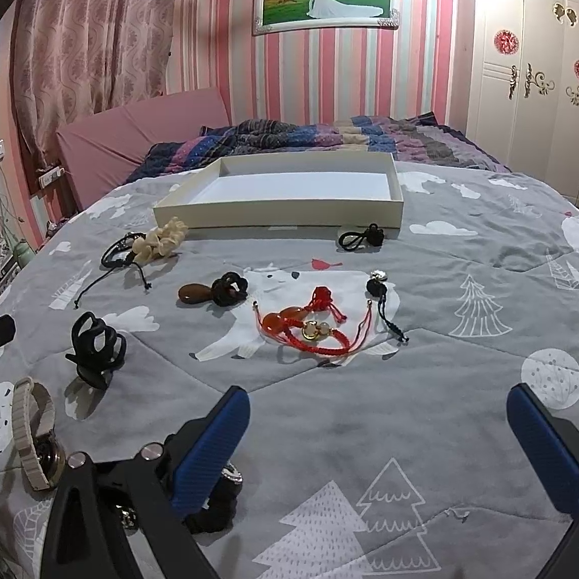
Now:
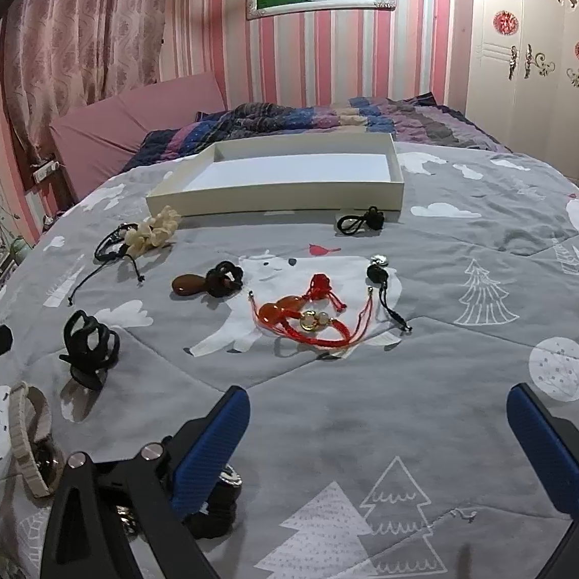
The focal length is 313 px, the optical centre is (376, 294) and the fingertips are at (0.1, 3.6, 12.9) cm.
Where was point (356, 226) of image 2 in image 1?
[357, 242]
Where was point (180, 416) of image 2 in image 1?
[184, 416]
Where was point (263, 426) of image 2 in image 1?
[264, 427]
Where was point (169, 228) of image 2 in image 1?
[176, 238]
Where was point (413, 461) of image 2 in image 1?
[409, 462]
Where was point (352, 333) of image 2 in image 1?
[351, 343]
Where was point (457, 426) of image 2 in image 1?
[453, 430]
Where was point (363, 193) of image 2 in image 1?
[363, 210]
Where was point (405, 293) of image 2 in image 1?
[403, 306]
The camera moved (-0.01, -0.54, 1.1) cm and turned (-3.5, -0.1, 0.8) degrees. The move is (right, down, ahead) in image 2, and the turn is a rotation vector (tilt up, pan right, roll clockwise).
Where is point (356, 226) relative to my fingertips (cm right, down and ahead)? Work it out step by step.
Match in image 1: (357, 242)
Lens distortion: small
Without the rotation = (357, 242) rotated by (3.5, 0.1, -0.8) degrees = (356, 222)
Shift in y = 222 - 226 = -4 px, too small to triangulate
Depth ~ 31.2 cm
Right of the camera = (x - centre x) * depth / focal length = (356 - 376) * 31.2 / 313 = -2.0 cm
Down from the camera = (y - centre y) * depth / focal length = (226 - 294) * 31.2 / 313 = -6.8 cm
From the fingertips = (right, down, depth) - fingertips = (-2.0, -6.8, 31.2) - (0.1, 3.6, 12.9) = (-2.1, -10.4, 18.3) cm
If I closed now, would that point be between the fingertips? no
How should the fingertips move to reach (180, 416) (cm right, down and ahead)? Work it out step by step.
Match in image 1: (184, 416)
Lens distortion: large, but it has little effect on this depth
Without the rotation = (184, 416) rotated by (3.5, 0.1, -0.8) degrees = (190, 397)
Shift in y = 397 - 416 = -19 px
Pixels from centre = 397 - 294 = 103 px
Depth = (focal length * move down - pixels from centre * move ahead) / shift = (313 * (-0.54) - 103 * 1.1) / (-19) = (-169.02 - 113.3) / (-19) = -282.32 / (-19) = 14.9 cm
Right of the camera ~ -11.6 cm
Down from the camera ~ 7.2 cm
From the fingertips = (right, down, depth) - fingertips = (-11.6, 7.2, 14.9) - (0.1, 3.6, 12.9) = (-11.7, 3.6, 2.0) cm
If I closed now, would that point be between the fingertips? no
